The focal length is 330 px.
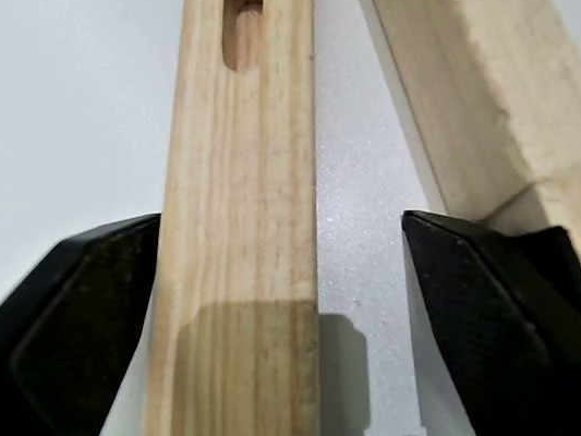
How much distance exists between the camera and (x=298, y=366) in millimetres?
70

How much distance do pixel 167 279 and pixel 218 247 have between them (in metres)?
0.014

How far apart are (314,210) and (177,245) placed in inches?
1.35

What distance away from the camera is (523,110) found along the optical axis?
0.219 feet

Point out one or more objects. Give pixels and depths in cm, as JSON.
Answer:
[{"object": "leg", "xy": [239, 214], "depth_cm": 8.0}]

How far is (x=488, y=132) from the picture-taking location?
73mm

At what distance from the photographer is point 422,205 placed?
4.16 inches

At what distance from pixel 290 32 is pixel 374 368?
99mm

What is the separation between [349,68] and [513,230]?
0.263 ft

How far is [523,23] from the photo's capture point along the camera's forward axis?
0.071 meters

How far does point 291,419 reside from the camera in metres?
0.068

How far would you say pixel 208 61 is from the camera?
9.2 cm

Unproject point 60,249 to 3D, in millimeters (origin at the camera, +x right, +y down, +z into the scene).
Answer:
(-47, 6, 70)

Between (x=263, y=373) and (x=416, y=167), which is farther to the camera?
(x=416, y=167)

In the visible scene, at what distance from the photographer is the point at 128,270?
8.2 cm

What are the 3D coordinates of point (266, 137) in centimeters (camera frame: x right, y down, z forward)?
(-0.6, -2.0, 8.4)

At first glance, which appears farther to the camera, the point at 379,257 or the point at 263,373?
the point at 379,257
